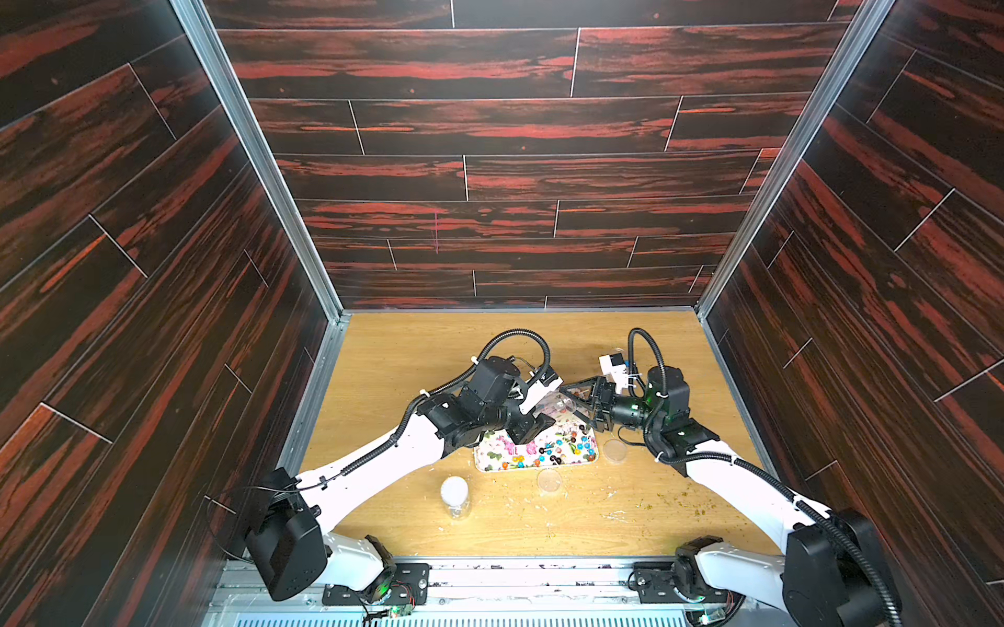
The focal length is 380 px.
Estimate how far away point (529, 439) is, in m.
0.684
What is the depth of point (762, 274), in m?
0.971
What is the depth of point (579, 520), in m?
0.835
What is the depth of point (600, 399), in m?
0.696
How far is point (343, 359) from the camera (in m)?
1.119
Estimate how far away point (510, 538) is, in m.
0.811
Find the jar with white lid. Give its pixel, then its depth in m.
(454, 489), 0.762 m
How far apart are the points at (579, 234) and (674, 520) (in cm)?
72.4
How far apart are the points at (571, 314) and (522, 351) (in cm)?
22.3
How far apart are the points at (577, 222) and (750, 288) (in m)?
0.497
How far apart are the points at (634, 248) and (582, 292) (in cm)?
20.2
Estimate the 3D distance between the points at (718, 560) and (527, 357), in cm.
64.6
